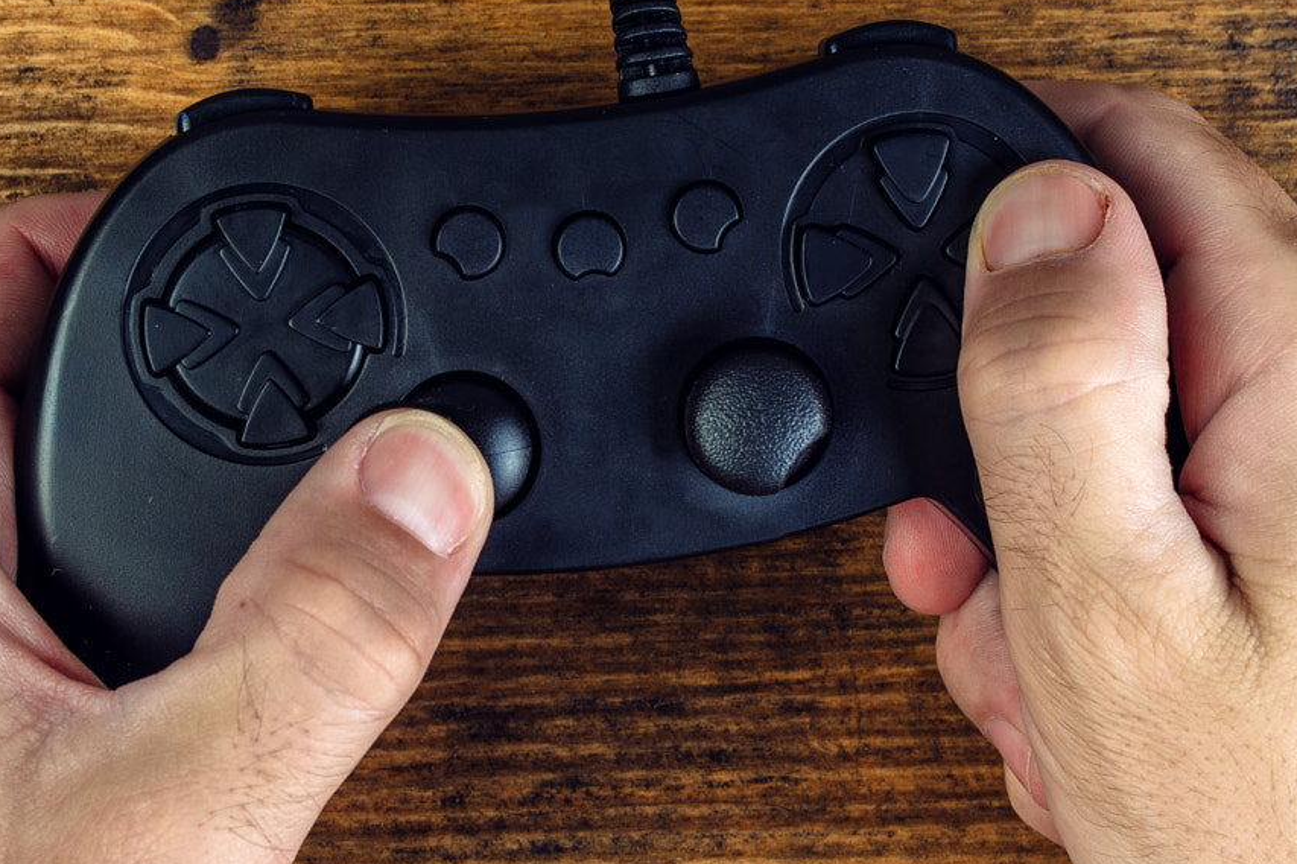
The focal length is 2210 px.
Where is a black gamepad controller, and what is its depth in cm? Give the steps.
Location: (523, 321)
Edge pixels: (19, 432), (1074, 152)
Size in pixels = √((1074 - 19)² + (432 - 152)²) = 1092 px
Actual size ≈ 14.3 cm
Distance = focal length · actual size / size in pixels = 2210 · 14.3 / 1092 = 28.9 cm
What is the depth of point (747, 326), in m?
0.290
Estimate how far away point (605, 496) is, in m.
0.289
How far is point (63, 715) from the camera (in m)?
0.269
